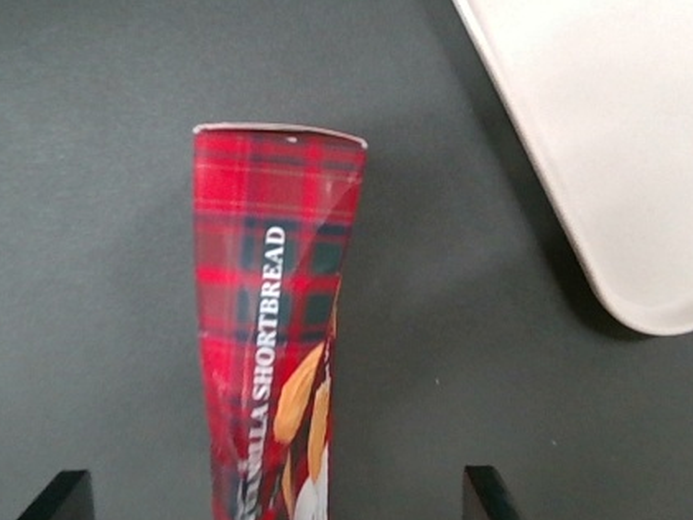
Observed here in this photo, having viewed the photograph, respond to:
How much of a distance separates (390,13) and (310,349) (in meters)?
0.15

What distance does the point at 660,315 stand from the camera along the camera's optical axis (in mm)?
271

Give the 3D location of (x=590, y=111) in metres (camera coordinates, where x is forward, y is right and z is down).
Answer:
(0.258, 0.097, -0.059)

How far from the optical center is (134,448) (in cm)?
25.9

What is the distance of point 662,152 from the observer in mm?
264

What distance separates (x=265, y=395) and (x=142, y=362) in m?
0.12

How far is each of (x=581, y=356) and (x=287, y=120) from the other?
0.518ft

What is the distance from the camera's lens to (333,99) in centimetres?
24.8

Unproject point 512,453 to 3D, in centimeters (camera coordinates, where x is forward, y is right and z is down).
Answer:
(27.8, 7.2, 8.4)

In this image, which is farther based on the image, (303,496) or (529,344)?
(529,344)

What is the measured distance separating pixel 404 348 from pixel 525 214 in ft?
0.24

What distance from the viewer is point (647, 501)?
28.9 centimetres

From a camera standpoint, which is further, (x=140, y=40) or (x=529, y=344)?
(x=529, y=344)

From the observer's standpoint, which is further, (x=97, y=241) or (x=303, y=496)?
(x=97, y=241)

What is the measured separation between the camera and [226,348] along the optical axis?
0.15m

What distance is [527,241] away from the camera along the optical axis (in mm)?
265

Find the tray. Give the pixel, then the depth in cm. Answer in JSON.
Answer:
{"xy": [646, 79], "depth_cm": 25.9}

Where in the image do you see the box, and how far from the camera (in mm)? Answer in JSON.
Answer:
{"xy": [280, 361], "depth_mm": 148}

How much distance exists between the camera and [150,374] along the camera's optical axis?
0.837ft
